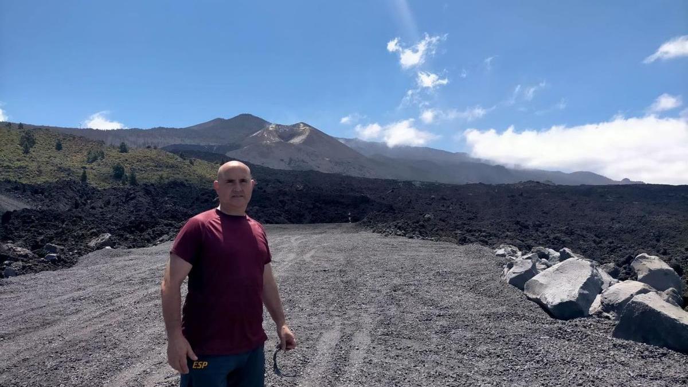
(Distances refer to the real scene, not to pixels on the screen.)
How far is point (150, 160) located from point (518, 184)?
3142 centimetres

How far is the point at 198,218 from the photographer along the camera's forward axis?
8.70 feet

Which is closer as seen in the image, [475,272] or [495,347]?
[495,347]

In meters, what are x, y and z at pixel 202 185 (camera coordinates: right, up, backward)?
(-9.76, 0.55, -32.81)

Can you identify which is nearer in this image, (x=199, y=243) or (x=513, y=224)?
(x=199, y=243)

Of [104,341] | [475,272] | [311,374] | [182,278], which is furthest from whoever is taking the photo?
[475,272]

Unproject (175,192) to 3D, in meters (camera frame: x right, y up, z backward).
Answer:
(-9.71, 0.07, -27.53)

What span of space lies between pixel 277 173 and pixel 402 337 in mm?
39579

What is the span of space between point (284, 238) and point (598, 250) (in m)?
10.3

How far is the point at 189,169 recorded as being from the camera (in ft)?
122

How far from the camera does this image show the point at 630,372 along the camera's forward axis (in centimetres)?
515

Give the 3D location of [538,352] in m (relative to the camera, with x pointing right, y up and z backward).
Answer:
(2.36, -1.93, -5.77)

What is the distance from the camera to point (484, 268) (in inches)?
426

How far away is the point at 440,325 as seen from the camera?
6.87 metres

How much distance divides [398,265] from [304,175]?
34.3 m

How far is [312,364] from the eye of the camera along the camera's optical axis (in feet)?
17.8

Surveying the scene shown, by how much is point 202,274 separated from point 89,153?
36.3 m

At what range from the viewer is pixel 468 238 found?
16.1 metres

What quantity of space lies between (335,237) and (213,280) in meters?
15.0

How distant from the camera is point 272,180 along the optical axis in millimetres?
38000

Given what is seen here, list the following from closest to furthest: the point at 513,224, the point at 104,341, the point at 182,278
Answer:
1. the point at 182,278
2. the point at 104,341
3. the point at 513,224

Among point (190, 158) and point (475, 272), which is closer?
point (475, 272)

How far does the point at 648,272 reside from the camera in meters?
8.56
